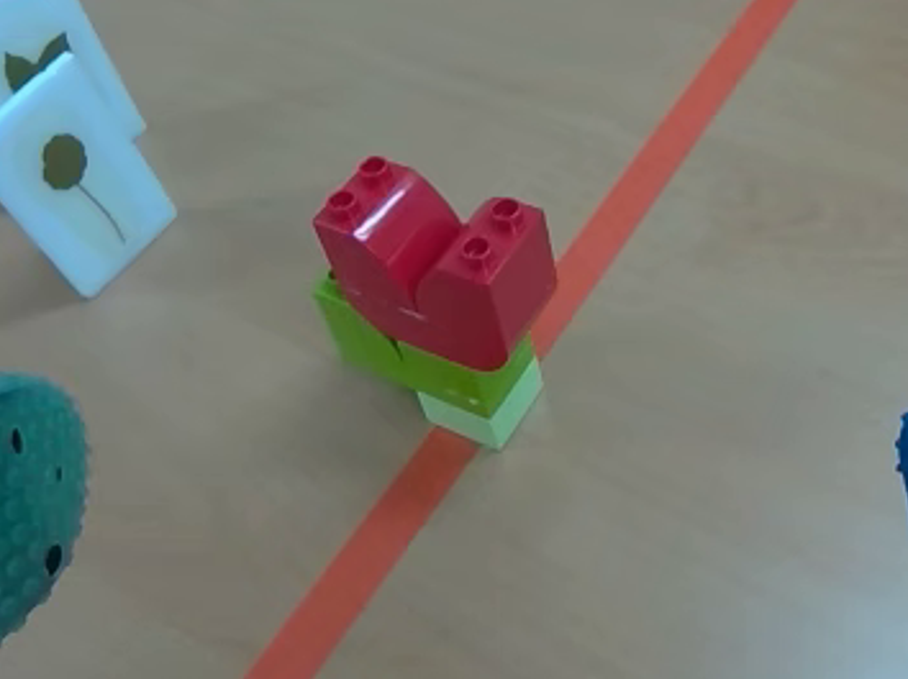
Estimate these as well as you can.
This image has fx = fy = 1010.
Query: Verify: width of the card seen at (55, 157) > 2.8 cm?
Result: yes
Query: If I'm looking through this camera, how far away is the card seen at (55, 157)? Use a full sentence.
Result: The camera is separated from the card seen at (55, 157) by 38.8 cm.
